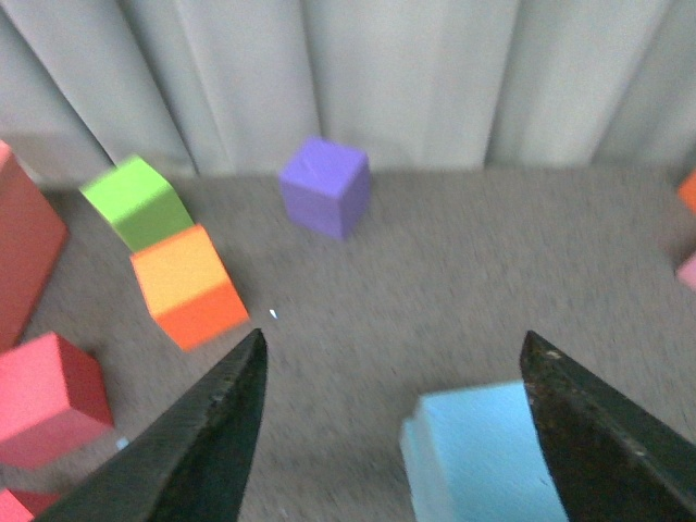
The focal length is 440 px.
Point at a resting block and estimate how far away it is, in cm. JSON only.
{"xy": [54, 408], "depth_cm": 26.7}
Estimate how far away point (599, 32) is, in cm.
33.8
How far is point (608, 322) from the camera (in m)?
0.361
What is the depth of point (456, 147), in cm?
42.3
